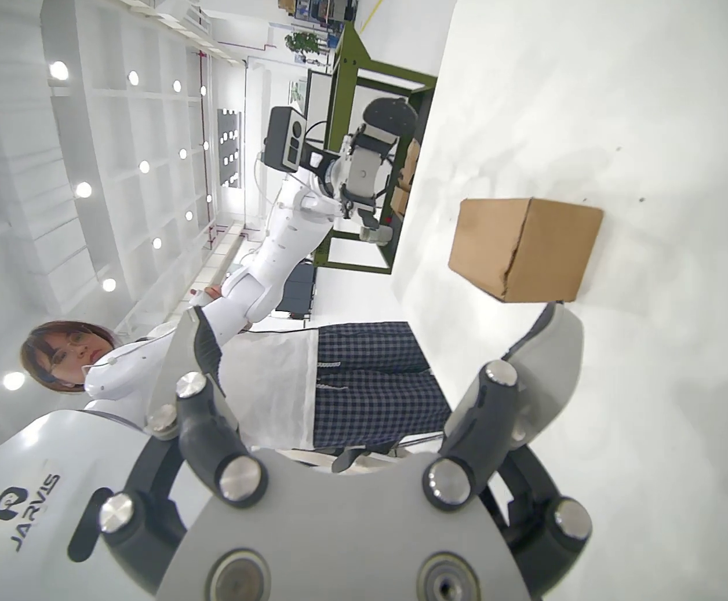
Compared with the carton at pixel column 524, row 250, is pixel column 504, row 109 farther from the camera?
yes
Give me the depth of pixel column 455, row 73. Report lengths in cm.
Its depth is about 44.0cm.
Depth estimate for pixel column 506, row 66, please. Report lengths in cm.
Somewhere near 32.6cm.
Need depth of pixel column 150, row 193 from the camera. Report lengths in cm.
It's about 479.5cm away.
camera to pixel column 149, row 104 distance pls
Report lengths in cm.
Its depth is about 445.3cm.
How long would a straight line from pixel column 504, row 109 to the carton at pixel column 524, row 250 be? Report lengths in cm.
I'd say 23.7cm.
